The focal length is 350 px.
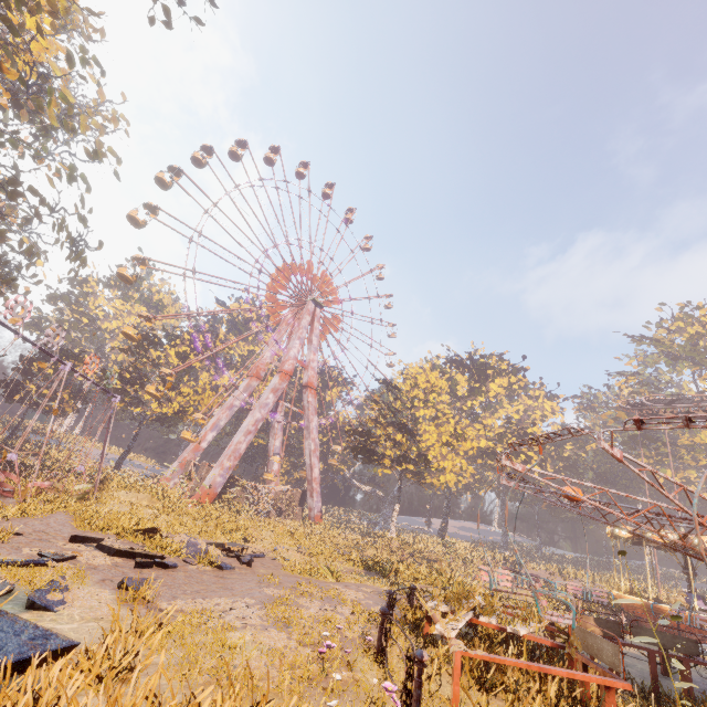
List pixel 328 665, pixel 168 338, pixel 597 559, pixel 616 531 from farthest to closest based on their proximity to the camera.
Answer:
pixel 597 559 → pixel 168 338 → pixel 616 531 → pixel 328 665

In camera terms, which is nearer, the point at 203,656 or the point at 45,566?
the point at 203,656

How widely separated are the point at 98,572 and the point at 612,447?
10.8m

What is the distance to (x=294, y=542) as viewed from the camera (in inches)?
775

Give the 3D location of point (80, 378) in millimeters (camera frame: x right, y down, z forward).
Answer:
(-55591, 5054, 71875)

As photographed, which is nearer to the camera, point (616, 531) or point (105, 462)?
point (616, 531)

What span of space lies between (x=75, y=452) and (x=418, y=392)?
46170 millimetres

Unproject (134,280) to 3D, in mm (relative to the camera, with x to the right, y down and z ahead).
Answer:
(-20024, -6708, 32281)

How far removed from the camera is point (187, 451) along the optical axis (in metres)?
38.3

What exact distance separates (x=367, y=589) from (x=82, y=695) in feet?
30.8

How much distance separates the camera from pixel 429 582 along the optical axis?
54.5ft

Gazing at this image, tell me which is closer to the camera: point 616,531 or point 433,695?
point 433,695

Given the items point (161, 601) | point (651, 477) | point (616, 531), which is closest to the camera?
point (161, 601)

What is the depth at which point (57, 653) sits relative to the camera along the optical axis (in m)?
4.19

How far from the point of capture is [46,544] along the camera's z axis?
9531mm

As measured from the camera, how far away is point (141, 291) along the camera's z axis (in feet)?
237

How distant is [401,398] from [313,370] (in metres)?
11.9

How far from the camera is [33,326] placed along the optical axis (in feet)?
219

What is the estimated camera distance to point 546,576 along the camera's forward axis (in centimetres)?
3803

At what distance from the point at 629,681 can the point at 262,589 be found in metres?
9.72

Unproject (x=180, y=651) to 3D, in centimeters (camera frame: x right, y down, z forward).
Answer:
(-231, 397, 472)

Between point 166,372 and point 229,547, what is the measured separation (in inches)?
919

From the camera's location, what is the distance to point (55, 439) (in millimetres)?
55406
